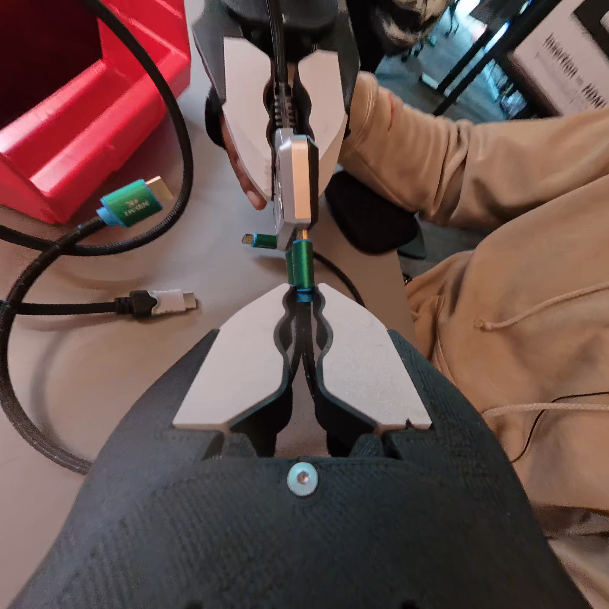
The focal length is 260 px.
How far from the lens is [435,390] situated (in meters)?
0.07

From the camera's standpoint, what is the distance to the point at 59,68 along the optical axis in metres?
0.21

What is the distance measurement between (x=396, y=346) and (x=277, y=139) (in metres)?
0.14

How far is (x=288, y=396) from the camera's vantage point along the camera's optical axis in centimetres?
7.3

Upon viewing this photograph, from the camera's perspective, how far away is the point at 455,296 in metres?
0.35

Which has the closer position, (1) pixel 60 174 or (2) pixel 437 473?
(2) pixel 437 473

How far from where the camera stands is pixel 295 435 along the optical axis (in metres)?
0.23

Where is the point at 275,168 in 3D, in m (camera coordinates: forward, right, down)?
(0.145, -0.016, -0.077)

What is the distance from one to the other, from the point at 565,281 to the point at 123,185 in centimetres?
44.8

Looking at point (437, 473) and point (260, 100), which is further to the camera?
point (260, 100)

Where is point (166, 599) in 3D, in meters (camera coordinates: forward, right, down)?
(0.037, -0.020, 0.042)

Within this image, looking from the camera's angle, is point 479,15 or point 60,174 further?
point 479,15

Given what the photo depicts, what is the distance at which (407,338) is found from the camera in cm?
32.4

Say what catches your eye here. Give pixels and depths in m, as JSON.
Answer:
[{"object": "small green plug", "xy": [260, 239], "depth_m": 0.245}, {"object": "red bin", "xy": [82, 115], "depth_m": 0.234}, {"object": "white plug", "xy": [168, 301], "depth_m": 0.206}, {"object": "silver switch", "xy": [296, 178], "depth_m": 0.120}, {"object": "large green plug", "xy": [132, 204], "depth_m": 0.142}]

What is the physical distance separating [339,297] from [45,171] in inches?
7.89

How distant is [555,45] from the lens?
41.8 centimetres

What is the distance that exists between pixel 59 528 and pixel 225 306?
170 mm

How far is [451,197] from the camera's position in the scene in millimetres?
367
